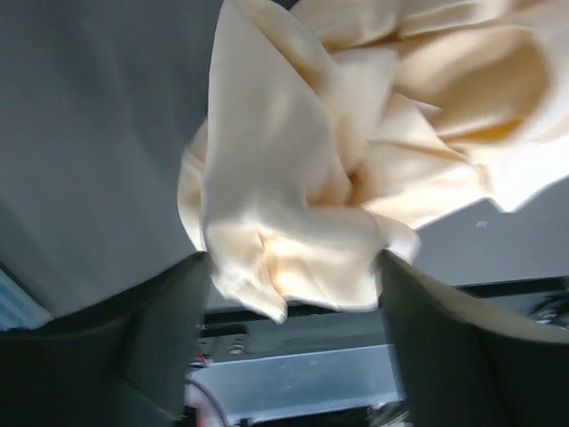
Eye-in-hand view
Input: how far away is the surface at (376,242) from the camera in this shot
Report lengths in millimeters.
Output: That's 143 millimeters.
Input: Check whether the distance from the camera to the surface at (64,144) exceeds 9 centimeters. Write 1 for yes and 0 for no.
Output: 1
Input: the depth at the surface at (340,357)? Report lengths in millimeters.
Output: It's roughly 521 millimeters from the lens.
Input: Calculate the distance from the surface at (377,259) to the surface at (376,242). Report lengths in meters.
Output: Roughly 0.008 meters.
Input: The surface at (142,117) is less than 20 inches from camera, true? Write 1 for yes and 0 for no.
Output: 1
